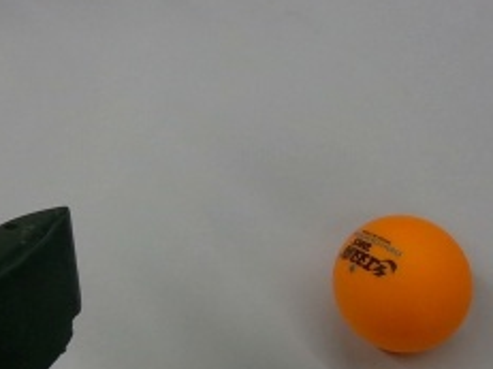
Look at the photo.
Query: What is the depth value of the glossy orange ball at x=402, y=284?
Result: 4.7 in
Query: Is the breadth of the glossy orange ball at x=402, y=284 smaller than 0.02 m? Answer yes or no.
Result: no
